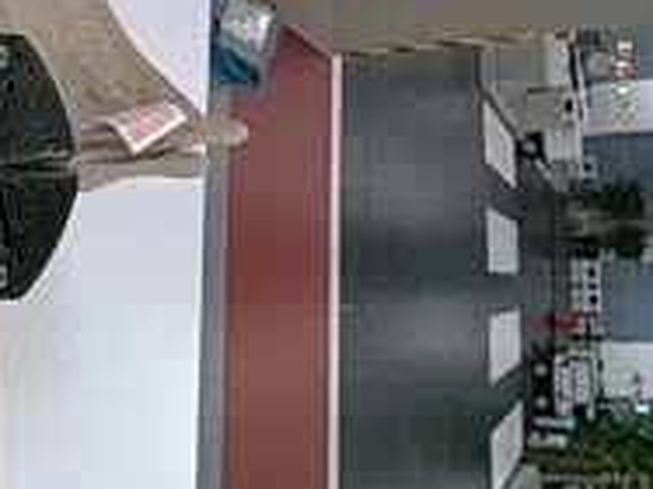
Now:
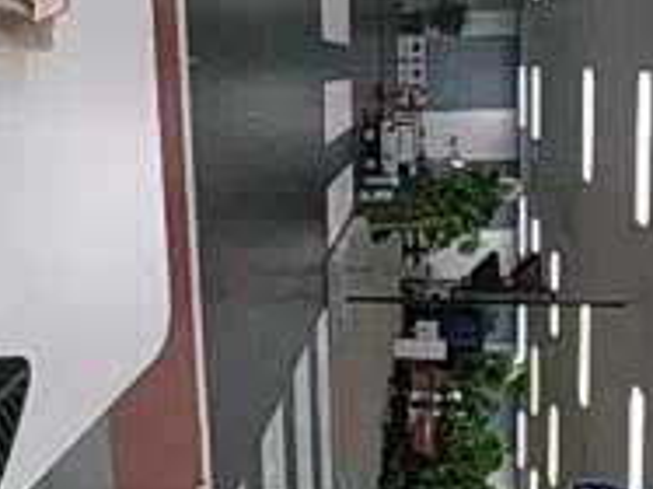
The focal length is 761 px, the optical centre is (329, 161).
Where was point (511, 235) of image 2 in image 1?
out of view
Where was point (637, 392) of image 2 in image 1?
out of view
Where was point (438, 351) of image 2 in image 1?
out of view
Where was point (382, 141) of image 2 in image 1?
[555, 377]
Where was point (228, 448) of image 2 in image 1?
out of view
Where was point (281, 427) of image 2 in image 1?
out of view
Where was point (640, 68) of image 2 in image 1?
out of view
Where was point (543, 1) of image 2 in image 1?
out of view
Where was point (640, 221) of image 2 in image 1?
out of view
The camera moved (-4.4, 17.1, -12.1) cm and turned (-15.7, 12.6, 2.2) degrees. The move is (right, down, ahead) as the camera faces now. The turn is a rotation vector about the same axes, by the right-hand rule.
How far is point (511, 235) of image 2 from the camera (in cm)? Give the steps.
In image 1: out of view, so can't triangulate
Depth by eye ~ 1367.9 cm
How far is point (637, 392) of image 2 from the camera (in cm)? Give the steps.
In image 1: out of view, so can't triangulate
Depth by eye ~ 652.0 cm
